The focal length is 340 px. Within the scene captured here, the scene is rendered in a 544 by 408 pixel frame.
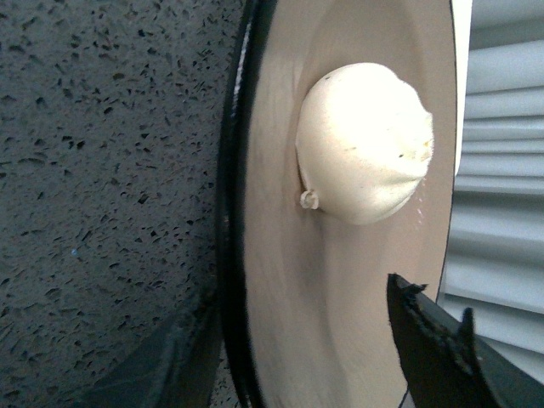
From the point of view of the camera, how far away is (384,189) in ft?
0.353

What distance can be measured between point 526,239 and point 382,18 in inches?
19.98

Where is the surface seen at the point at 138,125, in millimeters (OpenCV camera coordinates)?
(-37, -23, 94)

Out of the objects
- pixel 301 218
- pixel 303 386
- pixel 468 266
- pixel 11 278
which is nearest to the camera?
pixel 11 278

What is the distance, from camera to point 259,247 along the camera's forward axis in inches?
2.71

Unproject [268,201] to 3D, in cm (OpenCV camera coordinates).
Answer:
(-0.1, -0.1, 7.3)

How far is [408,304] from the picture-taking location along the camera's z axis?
85mm

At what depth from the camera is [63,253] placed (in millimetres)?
81

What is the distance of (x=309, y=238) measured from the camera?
0.428 feet

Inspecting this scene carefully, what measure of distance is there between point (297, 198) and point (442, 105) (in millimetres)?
142

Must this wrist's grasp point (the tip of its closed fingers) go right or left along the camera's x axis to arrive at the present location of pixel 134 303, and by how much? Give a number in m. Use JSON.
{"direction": "left", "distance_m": 0.047}

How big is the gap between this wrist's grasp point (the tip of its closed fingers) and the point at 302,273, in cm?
2.6

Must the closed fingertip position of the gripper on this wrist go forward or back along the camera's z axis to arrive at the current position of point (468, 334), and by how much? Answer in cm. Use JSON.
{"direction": "back", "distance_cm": 2.8}

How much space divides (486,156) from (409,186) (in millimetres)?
501

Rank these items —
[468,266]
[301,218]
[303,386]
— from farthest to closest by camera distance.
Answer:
[468,266] > [301,218] > [303,386]

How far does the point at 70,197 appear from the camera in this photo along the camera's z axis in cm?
8.1

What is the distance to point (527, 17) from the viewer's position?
461 mm

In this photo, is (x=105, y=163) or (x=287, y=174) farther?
(x=287, y=174)

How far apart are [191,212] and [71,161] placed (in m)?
0.040

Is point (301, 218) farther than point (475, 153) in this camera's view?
No

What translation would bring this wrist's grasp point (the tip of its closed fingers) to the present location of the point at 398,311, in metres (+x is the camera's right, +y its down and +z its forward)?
(0.026, 0.006, -0.008)

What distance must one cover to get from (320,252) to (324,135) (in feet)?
0.178

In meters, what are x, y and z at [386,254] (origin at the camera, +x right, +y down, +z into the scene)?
(0.067, 0.027, 0.200)

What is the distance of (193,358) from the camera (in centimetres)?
7.2

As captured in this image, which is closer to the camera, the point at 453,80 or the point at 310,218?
the point at 310,218

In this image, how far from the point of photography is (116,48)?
0.286ft

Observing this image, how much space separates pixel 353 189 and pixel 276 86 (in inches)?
1.85
